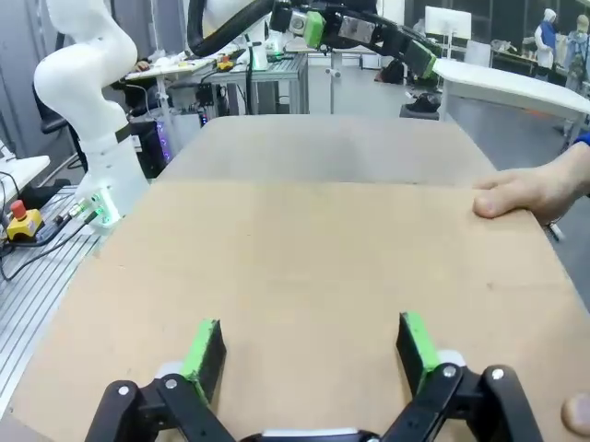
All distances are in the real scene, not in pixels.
Euclidean distance the point at (146, 93) to the point at (315, 249): 8.0 feet
distance the point at (350, 104) to the point at (12, 236): 11.1 feet
depth at the point at (146, 93): 7.0 feet
the point at (350, 104) camera depth: 11.2 feet
